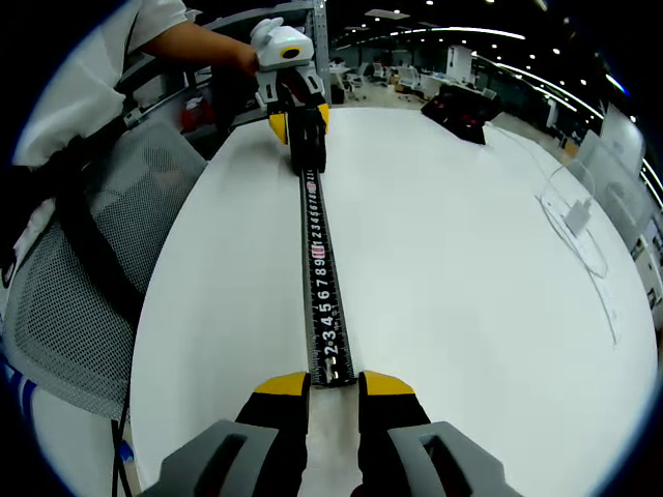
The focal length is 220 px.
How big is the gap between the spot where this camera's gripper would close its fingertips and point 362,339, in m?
0.025

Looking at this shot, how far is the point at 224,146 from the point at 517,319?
0.535 metres

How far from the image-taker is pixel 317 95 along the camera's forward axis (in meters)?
0.248

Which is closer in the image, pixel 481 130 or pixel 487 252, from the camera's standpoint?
pixel 487 252

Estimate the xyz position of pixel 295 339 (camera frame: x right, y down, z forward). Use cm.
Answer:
(-2.7, 5.3, 14.4)

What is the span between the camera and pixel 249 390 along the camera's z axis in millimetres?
122

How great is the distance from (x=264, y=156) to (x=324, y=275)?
9.50 inches

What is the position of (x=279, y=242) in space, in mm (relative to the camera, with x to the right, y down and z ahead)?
(-50, -19, 193)

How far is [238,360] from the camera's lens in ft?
0.440

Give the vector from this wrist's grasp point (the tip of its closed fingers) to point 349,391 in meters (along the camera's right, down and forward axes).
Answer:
(0.005, 0.019, -0.004)

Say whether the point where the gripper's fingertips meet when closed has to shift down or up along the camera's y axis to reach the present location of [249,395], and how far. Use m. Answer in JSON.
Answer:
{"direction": "down", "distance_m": 0.027}

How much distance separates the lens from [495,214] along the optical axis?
8.37 inches

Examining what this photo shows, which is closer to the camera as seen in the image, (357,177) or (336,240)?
(336,240)

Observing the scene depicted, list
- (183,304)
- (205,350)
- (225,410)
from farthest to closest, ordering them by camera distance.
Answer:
(183,304)
(205,350)
(225,410)

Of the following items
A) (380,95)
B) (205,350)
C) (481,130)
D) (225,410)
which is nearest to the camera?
(225,410)

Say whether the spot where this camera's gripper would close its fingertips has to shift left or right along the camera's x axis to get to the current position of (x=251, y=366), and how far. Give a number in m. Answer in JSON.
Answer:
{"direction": "left", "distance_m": 0.062}

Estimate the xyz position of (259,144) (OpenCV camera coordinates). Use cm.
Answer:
(-13.6, -21.4, 33.6)

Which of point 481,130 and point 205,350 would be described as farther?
point 481,130

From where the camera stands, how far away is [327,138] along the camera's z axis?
318 millimetres

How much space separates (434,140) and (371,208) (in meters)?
0.249

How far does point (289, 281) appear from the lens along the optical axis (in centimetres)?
17.1

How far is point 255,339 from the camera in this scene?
0.144 meters

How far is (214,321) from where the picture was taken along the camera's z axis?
0.495 feet

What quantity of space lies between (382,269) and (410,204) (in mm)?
92

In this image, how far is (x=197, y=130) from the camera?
2.900 ft

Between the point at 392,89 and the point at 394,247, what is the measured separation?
5022 mm

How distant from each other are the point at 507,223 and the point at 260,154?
0.365 m
